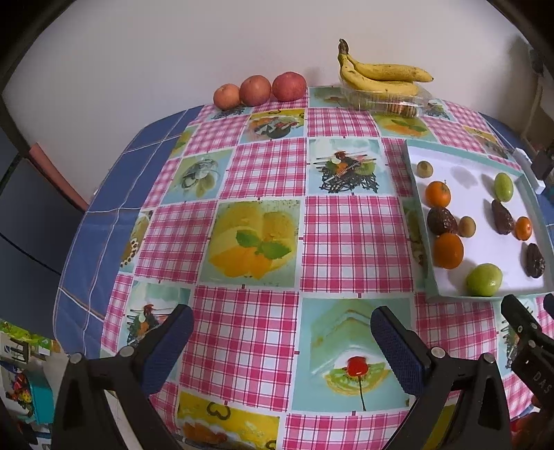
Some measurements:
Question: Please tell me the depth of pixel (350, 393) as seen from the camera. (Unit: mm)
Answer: 151 mm

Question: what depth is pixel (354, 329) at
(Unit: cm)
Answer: 18.2 cm

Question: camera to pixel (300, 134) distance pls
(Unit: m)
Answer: 0.322 m

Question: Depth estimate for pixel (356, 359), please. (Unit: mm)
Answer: 167 mm

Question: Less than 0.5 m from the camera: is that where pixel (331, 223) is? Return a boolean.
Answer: true

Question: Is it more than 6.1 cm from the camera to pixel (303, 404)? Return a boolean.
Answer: true

